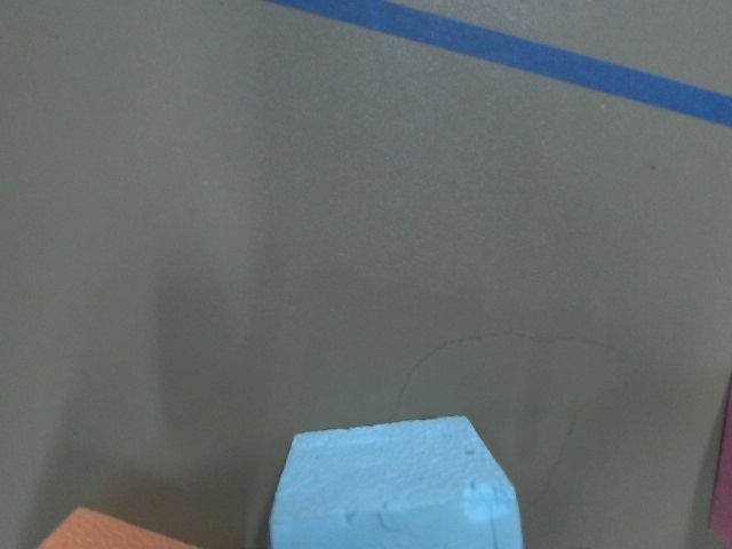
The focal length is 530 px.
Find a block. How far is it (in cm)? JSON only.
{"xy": [405, 485], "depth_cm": 13.7}
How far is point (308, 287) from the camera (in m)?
0.181
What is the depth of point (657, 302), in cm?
18.6
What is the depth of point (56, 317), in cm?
17.8
